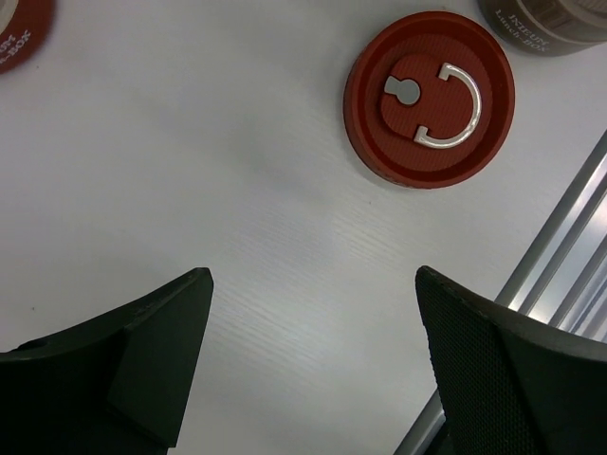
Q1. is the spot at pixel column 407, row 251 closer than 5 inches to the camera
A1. no

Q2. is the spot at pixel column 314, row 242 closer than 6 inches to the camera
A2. no

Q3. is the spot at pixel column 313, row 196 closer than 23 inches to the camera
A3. yes

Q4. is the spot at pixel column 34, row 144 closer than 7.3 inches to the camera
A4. no

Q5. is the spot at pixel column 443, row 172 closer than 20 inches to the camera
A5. yes

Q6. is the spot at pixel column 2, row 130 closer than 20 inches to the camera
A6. yes

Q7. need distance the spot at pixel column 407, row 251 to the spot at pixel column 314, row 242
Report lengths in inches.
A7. 2.8

